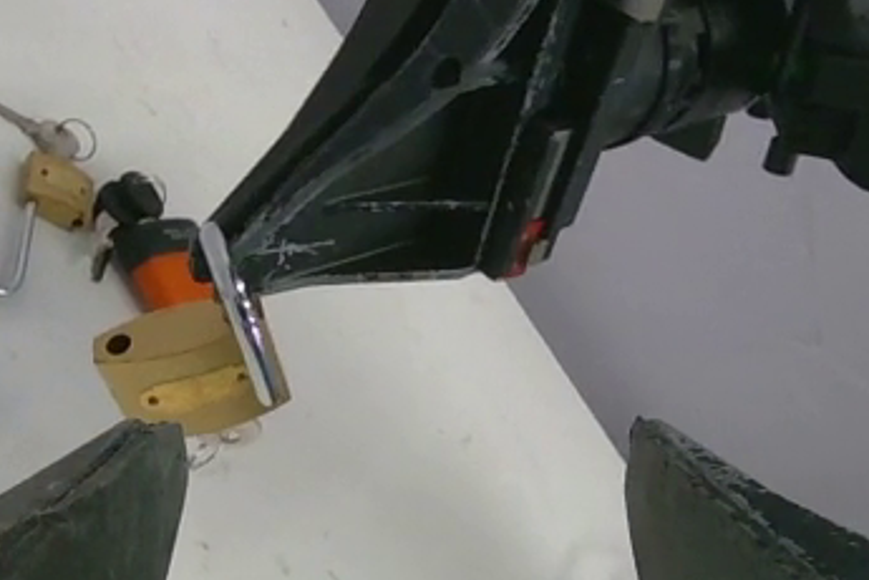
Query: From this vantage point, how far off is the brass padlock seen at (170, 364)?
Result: 273 millimeters
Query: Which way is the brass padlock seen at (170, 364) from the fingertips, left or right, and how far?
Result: 64 millimeters to the left
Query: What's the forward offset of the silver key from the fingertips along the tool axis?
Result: 258 millimeters
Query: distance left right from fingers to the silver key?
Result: 156 millimeters to the left
